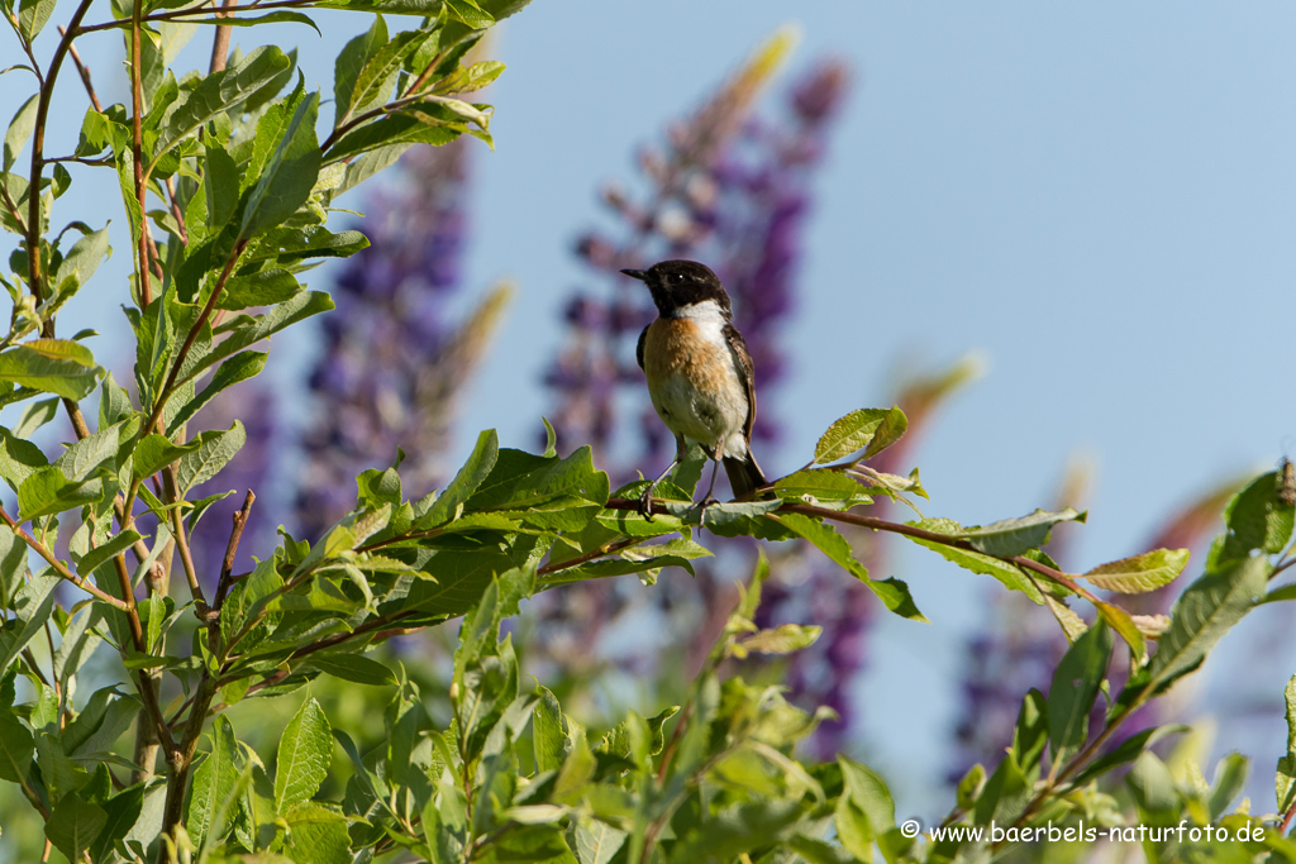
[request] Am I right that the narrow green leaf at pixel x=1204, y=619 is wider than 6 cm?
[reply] No.
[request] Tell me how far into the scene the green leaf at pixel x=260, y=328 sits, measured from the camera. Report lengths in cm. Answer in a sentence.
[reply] Along the camera's viewing axis, the green leaf at pixel x=260, y=328 is 84.8 cm out.
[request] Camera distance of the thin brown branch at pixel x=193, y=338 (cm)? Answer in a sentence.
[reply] Relative to the camera, the thin brown branch at pixel x=193, y=338 sits at a depth of 82.4 cm.
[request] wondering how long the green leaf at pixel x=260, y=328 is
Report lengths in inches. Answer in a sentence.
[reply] The physical length of the green leaf at pixel x=260, y=328 comes to roughly 3.3 in.
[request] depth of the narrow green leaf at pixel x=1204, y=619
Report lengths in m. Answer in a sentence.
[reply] The narrow green leaf at pixel x=1204, y=619 has a depth from the camera of 0.734 m.
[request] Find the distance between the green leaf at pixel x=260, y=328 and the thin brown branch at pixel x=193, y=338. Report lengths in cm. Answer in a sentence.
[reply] Between the green leaf at pixel x=260, y=328 and the thin brown branch at pixel x=193, y=338, the distance is 3.7 cm.
